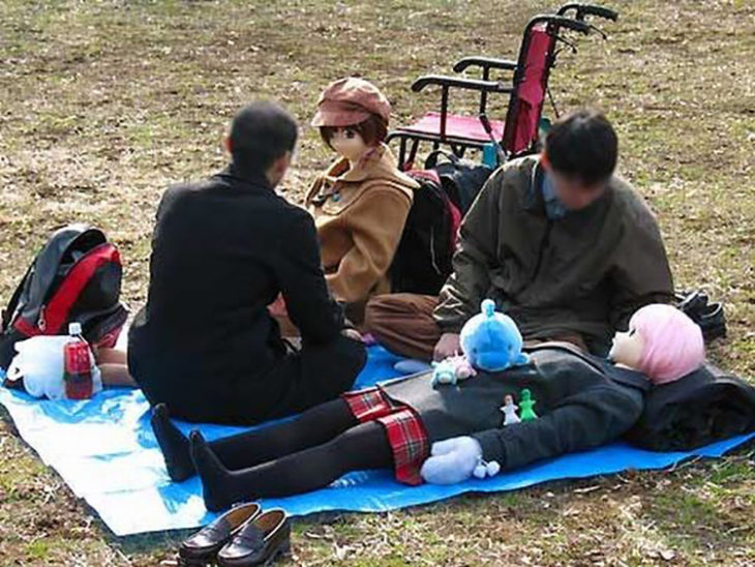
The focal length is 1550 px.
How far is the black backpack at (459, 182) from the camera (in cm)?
629.3
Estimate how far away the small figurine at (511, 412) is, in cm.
486.3
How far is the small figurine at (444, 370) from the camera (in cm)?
487.5
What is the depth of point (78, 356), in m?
5.375
